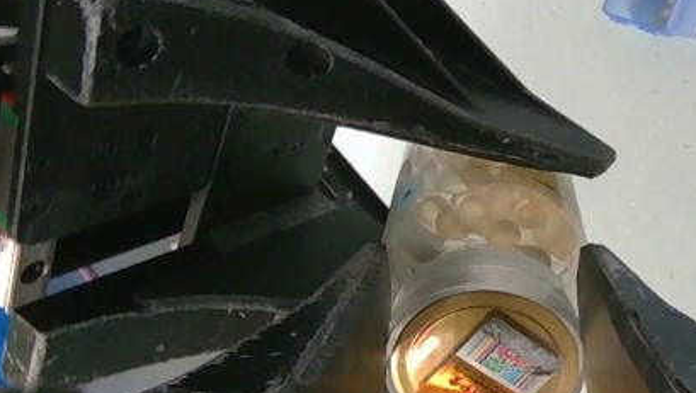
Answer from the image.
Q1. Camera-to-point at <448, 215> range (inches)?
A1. about 6.2 in

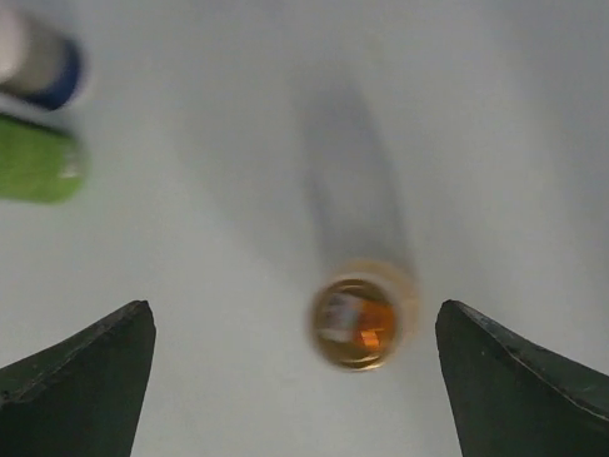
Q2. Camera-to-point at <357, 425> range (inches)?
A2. about 12.0 in

